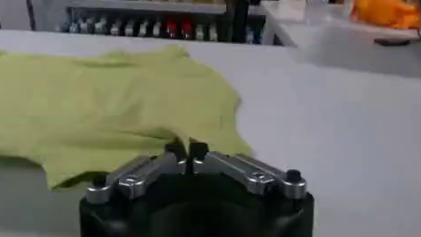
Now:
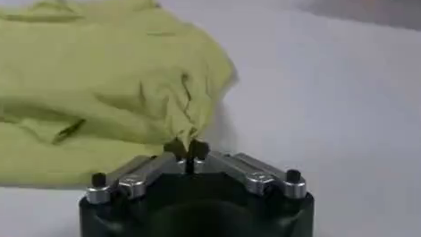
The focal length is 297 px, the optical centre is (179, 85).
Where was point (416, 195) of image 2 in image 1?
[377, 190]
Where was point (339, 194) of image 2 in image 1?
[324, 189]
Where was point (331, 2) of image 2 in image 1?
[331, 54]
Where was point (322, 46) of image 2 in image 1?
[321, 91]
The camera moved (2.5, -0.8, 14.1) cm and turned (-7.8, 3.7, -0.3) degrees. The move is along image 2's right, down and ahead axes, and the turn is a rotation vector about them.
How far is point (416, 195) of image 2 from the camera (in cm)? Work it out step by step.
Match in image 1: (377, 190)
Lens distortion: small
Corrected for the turn = (377, 190) rotated by (7.8, -3.7, 0.3) degrees = (343, 144)
Shift in x = 343 − 416 = -73 px
Pixels from centre = 343 − 179 = 164 px
Depth = (focal length × move right − pixels from centre × move ahead) ÷ shift = (297 × 2.5 − 164 × 14.1) ÷ (-73) = (742.5 − 2312.4) ÷ (-73) = -1569.9 ÷ (-73) = 21.5 cm
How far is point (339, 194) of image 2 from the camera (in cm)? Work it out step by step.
Match in image 1: (324, 189)
Lens distortion: small
Corrected for the turn = (324, 189) rotated by (7.8, -3.7, 0.3) degrees = (296, 144)
Shift in y = 144 − 194 = -50 px
Pixels from centre = 144 − 85 = 59 px
Depth = (focal length × move down − pixels from centre × move ahead) ÷ shift = (297 × (-0.8) − 59 × 14.1) ÷ (-50) = (-237.6 − 831.9) ÷ (-50) = -1069.5 ÷ (-50) = 21.4 cm
